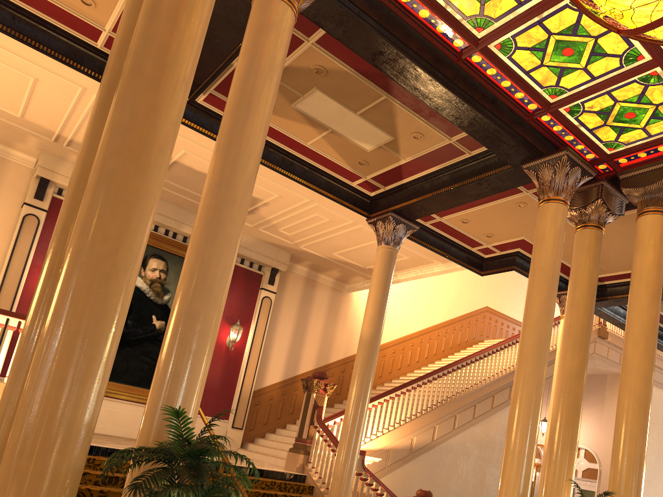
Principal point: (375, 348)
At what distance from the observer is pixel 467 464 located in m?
12.3

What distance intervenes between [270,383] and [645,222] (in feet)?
30.3

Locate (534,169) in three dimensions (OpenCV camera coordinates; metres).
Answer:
(1.93, -2.21, 6.95)

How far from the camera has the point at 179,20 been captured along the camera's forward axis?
3.03m

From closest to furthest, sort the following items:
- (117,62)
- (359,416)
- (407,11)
(117,62)
(407,11)
(359,416)

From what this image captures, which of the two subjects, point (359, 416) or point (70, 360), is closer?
point (70, 360)

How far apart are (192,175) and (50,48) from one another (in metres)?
3.56

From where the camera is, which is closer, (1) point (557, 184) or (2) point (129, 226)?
(2) point (129, 226)

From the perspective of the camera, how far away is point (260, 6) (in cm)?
436

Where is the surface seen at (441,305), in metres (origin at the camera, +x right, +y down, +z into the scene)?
(2.01, -1.32, 17.26)

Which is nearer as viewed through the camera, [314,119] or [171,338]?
[171,338]

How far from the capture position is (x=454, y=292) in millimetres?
17620

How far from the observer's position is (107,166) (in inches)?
112

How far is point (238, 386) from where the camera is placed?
41.7ft

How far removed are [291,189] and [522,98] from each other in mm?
4772

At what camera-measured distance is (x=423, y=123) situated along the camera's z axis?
7084 mm

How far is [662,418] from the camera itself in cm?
1800

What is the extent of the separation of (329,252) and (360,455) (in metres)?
5.56

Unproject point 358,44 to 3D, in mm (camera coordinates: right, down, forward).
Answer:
(-214, -2993, 5532)

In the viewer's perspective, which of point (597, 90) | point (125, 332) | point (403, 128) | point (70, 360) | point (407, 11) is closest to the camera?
point (70, 360)

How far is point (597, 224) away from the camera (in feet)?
23.7

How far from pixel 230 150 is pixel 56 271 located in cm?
149

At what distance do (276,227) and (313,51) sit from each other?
19.2 feet
